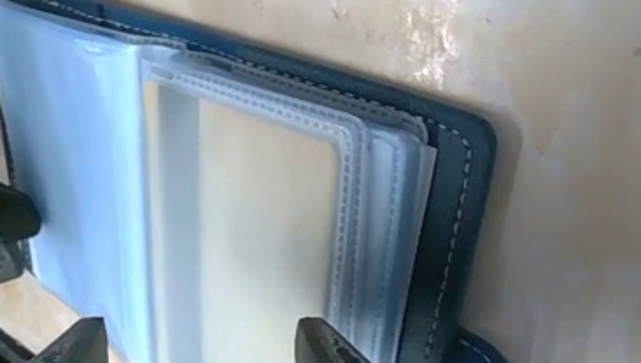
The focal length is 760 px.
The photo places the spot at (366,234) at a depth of 5.7 inches.
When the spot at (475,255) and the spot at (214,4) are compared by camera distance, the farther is the spot at (214,4).
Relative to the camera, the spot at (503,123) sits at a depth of 5.1 inches.
